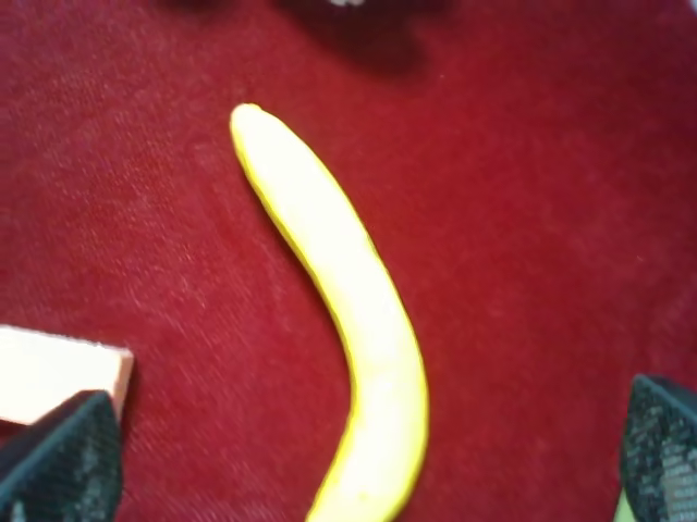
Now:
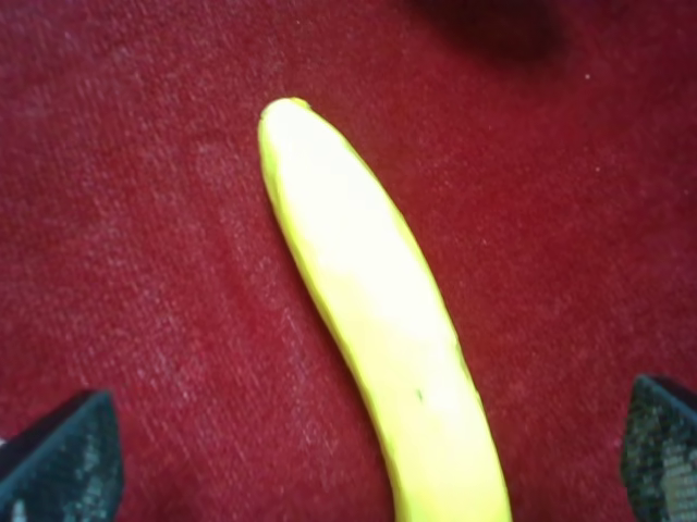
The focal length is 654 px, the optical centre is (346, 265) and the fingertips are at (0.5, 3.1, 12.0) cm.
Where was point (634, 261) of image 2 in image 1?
[491, 190]
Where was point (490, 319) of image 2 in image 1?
[400, 238]
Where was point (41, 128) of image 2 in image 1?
[95, 145]
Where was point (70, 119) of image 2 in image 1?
[112, 137]
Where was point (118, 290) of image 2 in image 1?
[153, 241]
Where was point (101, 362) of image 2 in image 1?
[147, 288]
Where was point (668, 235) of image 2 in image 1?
[513, 171]
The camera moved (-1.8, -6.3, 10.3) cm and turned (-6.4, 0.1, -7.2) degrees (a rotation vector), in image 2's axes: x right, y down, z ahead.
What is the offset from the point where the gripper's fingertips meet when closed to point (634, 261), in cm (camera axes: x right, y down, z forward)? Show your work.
In image 1: (491, 190)
Lens distortion: small
Corrected for the turn = (491, 190) rotated by (6.4, -0.1, 7.2) degrees = (505, 134)
Disparity in x = 505 − 634 = -129 px
Pixels from centre = 505 − 346 = 159 px
Depth = (focal length × move right − pixels from centre × move ahead) / disparity = (654 × (-1.8) − 159 × 10.3) / (-129) = (-1177.2 − 1637.7) / (-129) = -2814.9 / (-129) = 21.8 cm
Right of the camera = (x − centre x) × depth / focal length = (634 − 346) × 21.8 / 654 = 9.6 cm
Down from the camera = (y − centre y) × depth / focal length = (261 − 265) × 21.8 / 654 = -0.1 cm
From the fingertips = (right, down, depth) − fingertips = (9.6, -0.1, 21.8) − (0.5, 3.1, 12.0) = (9.1, -3.2, 9.8) cm
Between the fingers? no
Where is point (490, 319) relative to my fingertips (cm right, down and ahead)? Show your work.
In image 1: (400, 238)
Lens distortion: small
Corrected for the turn = (400, 238) rotated by (6.4, -0.1, 7.2) degrees = (407, 171)
Disparity in y = 171 − 319 = -148 px
Pixels from centre = 171 − 265 = -94 px
Depth = (focal length × move down − pixels from centre × move ahead) / disparity = (654 × (-6.3) − (-94) × 10.3) / (-148) = (-4120.2 − (-968.2)) / (-148) = -3152 / (-148) = 21.3 cm
Right of the camera = (x − centre x) × depth / focal length = (490 − 346) × 21.3 / 654 = 4.7 cm
Down from the camera = (y − centre y) × depth / focal length = (319 − 265) × 21.3 / 654 = 1.8 cm
From the fingertips = (right, down, depth) − fingertips = (4.7, 1.8, 21.3) − (0.5, 3.1, 12.0) = (4.2, -1.3, 9.3) cm
Between the fingers? no
